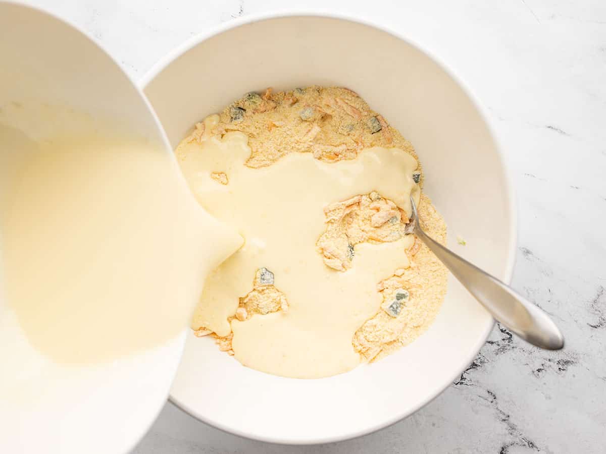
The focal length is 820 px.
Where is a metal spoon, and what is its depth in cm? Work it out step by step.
Position in the image: (496, 295)
Endpoints: (408, 224), (561, 347)
Size in pixels = √((561 − 408)² + (347 − 224)²) = 196 px
Physical size ≈ 11.9 cm
Distance from the camera = focal length × physical size / size in pixels = 820 × 11.9 / 196 = 49.8 cm
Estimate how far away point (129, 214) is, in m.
0.503
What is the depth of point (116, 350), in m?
0.497
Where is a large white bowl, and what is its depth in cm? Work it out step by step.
Position in the image: (448, 184)
Endpoints: (336, 17), (357, 435)
Size in pixels = √((357 − 336)² + (435 − 17)²) = 419 px
Physical size ≈ 28.3 cm
Distance from the camera = focal length × physical size / size in pixels = 820 × 28.3 / 419 = 55.4 cm
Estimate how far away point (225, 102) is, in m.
0.595
